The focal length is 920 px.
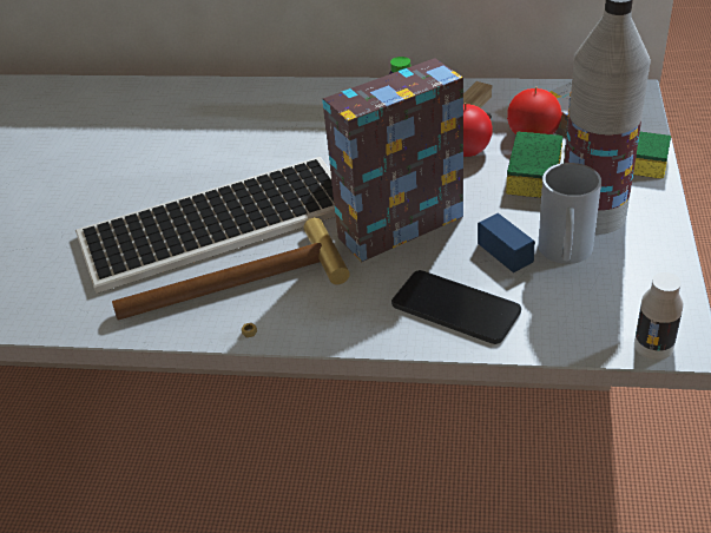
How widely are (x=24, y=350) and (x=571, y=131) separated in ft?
2.352

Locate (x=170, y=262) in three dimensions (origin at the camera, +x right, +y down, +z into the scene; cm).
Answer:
(-23.8, -0.5, 119.4)

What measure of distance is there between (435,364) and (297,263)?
0.236m

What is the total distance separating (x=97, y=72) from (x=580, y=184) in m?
0.921

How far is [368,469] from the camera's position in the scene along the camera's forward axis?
75.37 inches

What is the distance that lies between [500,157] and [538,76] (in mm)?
267

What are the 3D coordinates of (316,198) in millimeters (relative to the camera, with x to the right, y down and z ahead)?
(-53, -93, 1267)

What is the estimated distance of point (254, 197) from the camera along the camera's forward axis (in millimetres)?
1279

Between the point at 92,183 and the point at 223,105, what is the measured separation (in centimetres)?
26.1

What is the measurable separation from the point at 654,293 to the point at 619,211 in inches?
8.88

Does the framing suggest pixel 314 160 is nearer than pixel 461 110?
No

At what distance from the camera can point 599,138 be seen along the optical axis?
3.596 ft

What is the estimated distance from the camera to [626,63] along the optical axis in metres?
1.035

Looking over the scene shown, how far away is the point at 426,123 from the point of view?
3.635 feet

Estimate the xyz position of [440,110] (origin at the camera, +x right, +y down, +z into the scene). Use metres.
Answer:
(0.103, -0.189, 1.108)

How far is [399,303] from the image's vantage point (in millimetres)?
1111

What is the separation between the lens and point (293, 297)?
1145 mm

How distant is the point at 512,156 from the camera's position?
4.166 feet

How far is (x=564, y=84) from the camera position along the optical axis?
1478 mm
